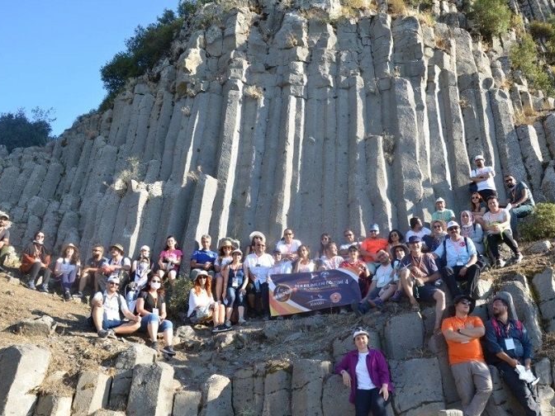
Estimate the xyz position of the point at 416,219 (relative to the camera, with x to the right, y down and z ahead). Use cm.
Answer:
(299, 24, 1439)

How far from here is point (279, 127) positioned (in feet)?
61.1

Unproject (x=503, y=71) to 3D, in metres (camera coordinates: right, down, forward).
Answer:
(7.07, -4.28, 20.83)

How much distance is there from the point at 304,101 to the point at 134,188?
5296mm

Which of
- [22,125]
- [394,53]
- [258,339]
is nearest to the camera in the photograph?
[258,339]

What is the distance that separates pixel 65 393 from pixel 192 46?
525 inches

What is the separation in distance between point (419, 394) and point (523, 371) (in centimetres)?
153

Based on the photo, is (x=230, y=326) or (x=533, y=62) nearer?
(x=230, y=326)

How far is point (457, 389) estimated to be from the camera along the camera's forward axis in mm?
9776

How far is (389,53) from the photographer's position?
19.4 metres

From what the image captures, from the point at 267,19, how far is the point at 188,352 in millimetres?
12573

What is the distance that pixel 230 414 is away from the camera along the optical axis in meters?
10.8

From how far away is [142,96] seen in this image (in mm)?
21663

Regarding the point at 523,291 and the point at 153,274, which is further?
the point at 153,274

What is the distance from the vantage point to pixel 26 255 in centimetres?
1543

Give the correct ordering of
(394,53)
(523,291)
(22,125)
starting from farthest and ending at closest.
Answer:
(22,125), (394,53), (523,291)

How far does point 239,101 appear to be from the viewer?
62.8 ft

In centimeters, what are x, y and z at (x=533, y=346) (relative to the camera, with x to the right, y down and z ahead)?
(398, 216, 1036)

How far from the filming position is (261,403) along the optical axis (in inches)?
423

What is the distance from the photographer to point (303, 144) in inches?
717

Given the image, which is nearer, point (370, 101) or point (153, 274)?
point (153, 274)

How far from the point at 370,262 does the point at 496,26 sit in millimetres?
12852

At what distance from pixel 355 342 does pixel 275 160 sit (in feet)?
27.9
